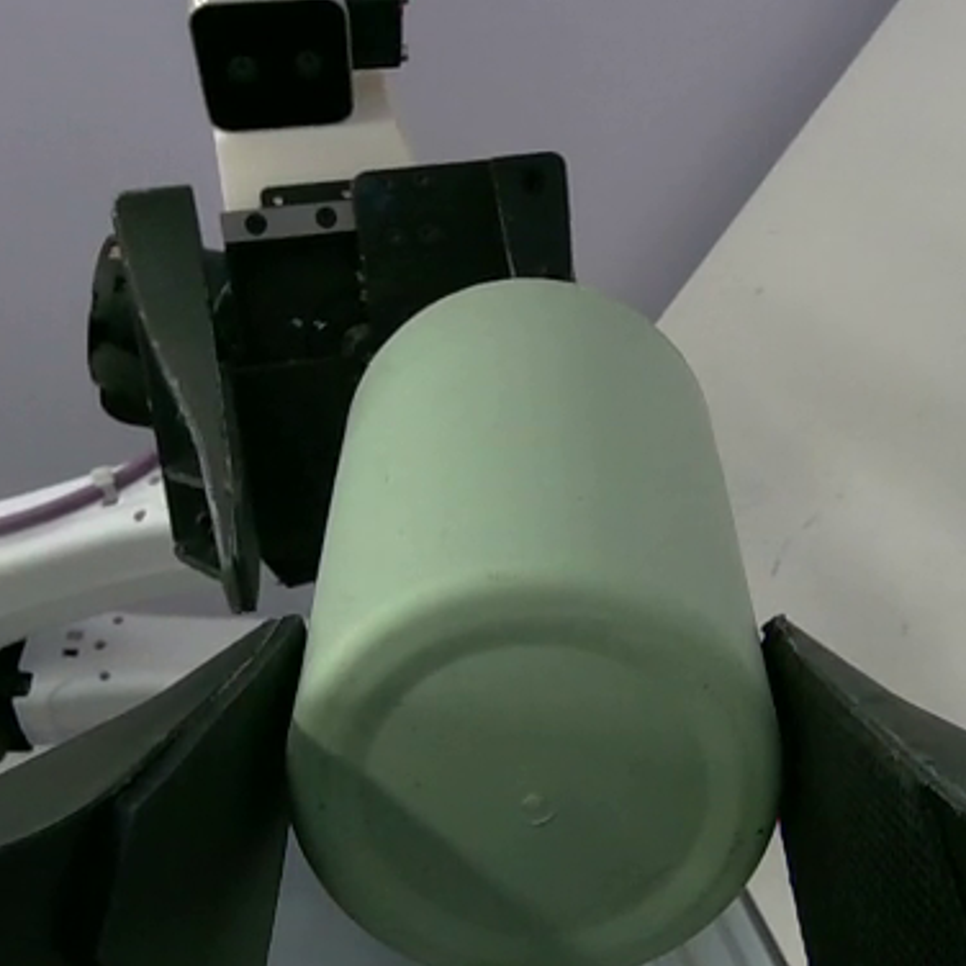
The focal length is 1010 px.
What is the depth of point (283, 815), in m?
0.122
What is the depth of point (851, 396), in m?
0.590
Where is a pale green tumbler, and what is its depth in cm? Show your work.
Position in the image: (538, 751)
Opposite edges: (309, 630), (754, 630)
Apparent span = 754 - 309 = 445 px
Real span ≈ 5.5 cm
Distance from the camera = focal length × real span / apparent span = 1010 × 5.5 / 445 = 12.5 cm
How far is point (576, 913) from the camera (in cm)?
12.4
